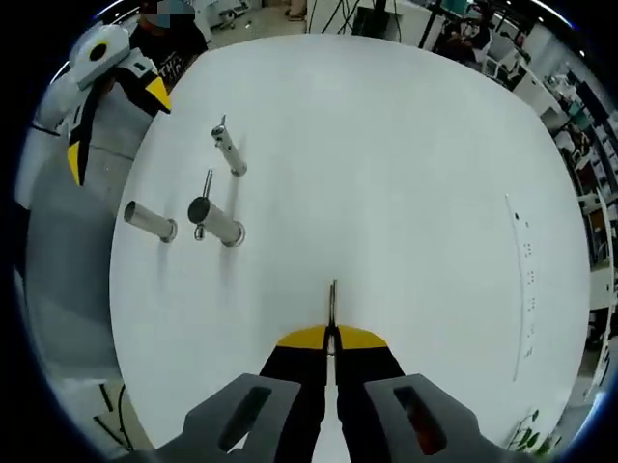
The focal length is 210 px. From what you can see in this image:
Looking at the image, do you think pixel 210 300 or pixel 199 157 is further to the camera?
pixel 199 157

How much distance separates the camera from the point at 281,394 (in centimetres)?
4.8

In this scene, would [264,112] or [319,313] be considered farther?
[264,112]

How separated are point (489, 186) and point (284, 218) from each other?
0.273 meters

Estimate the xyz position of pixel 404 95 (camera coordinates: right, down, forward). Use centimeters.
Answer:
(12.8, -21.9, 24.4)

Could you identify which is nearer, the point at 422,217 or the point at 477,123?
the point at 422,217

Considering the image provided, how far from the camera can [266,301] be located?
0.548ft

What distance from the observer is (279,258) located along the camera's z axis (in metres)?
0.177

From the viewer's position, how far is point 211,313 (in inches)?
6.34

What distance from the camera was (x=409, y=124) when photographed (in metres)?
0.226

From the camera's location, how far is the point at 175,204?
0.188m

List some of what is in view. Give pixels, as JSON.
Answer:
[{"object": "cotter pin", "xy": [332, 301]}]

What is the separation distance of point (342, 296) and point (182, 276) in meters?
0.157

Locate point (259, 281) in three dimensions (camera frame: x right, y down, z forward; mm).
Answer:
(-55, 40, 171)

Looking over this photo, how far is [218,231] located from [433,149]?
255 millimetres

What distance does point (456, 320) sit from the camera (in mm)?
165

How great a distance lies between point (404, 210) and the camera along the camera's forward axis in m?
0.193

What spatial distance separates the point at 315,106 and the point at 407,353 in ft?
0.983
